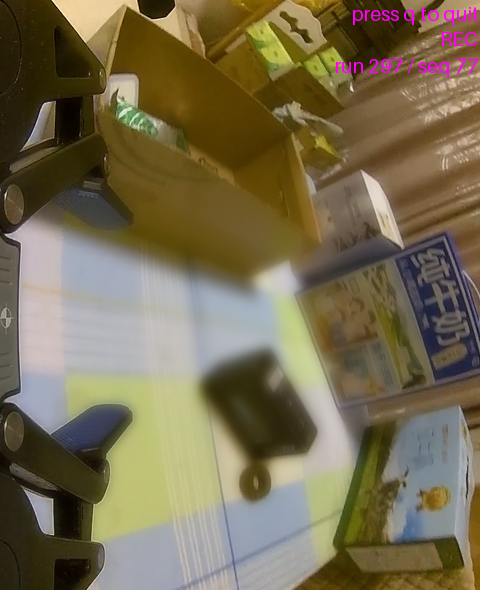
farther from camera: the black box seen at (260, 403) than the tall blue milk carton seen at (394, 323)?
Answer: no
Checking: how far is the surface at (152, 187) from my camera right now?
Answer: 35.2 cm
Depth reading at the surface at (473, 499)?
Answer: 57.1 cm
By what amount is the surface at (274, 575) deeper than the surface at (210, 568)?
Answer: 6.4 cm
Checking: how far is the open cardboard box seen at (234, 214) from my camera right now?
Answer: 41.2 cm
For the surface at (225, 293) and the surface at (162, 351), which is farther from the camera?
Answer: the surface at (225, 293)
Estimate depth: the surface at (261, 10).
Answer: 127.0 cm
